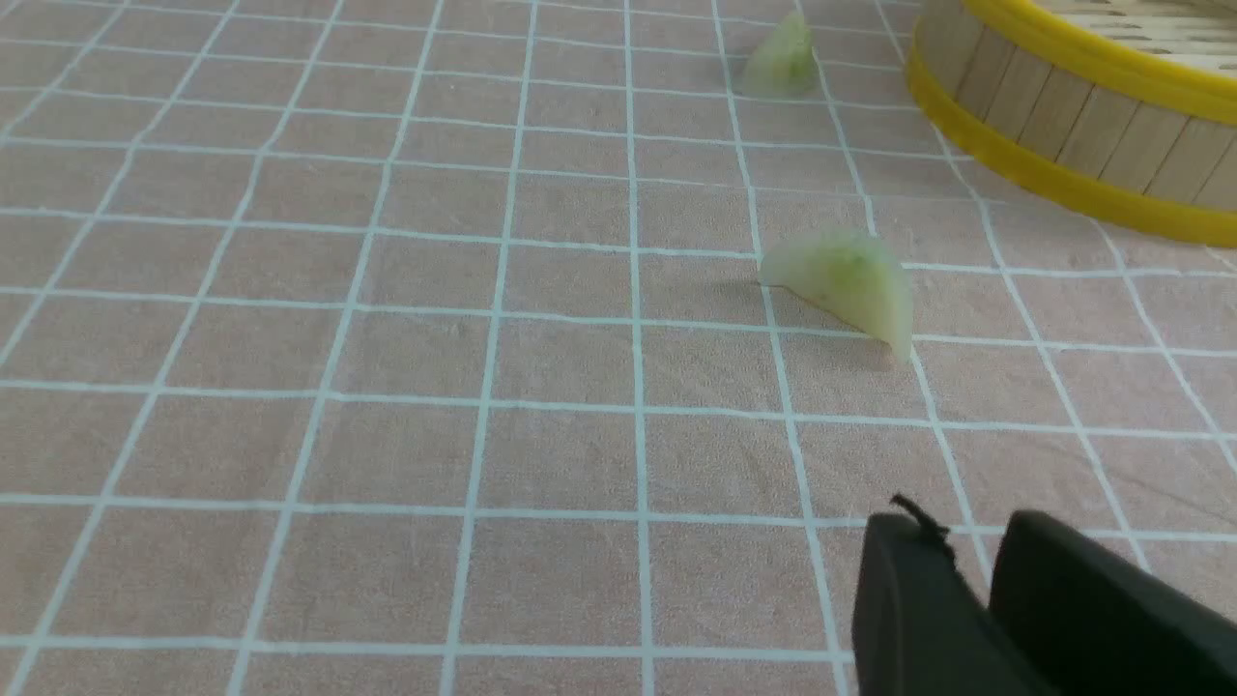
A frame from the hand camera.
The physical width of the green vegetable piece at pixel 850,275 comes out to 5.5 centimetres.
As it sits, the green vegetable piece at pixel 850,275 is 1.6 centimetres tall.
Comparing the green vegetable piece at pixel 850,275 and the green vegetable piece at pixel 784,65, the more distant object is the green vegetable piece at pixel 784,65.
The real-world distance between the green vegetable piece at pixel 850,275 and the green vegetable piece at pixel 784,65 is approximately 17.6 centimetres.
